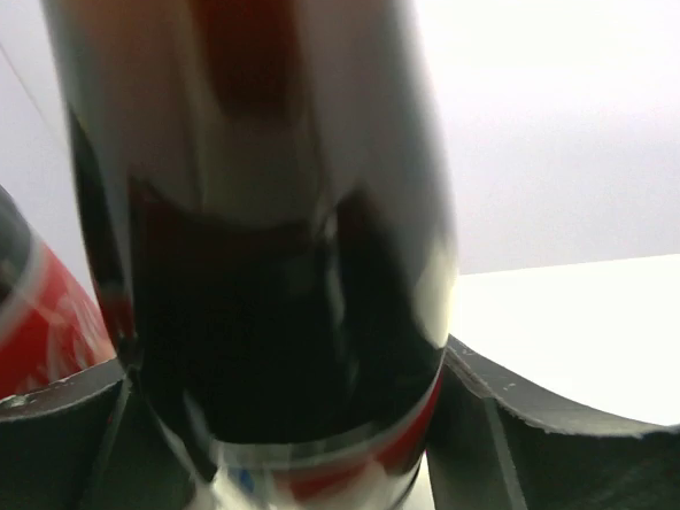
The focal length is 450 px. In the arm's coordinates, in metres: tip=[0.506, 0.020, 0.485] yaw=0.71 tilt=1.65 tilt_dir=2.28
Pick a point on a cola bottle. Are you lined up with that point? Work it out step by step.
Cola bottle: at (36, 330)
Spot straight below the gripper: (328, 460)
Offset right in the picture ≈ -0.059 m
Offset up in the picture ≈ -0.032 m, ignoring height (the point only appears above the landing spot because of the viewpoint)
Picture right, in the arm's axes = (cos(yaw), sin(yaw)) = (cos(0.71), sin(0.71)) = (0.758, 0.652)
Picture up, in the arm's axes = (-sin(yaw), cos(yaw)) = (-0.652, 0.758)
Move = offset right × picture right + offset up × picture up = -0.059 × (0.758, 0.652) + (-0.032) × (-0.652, 0.758) = (-0.024, -0.063) m
New position = tip + move = (0.506, 0.020) + (-0.024, -0.063) = (0.482, -0.043) m
Distance to move = √((-0.024)² + (-0.063)²) = 0.067 m
Lined up (within 0.02 m)? 0.067 ≥ 0.02, so no
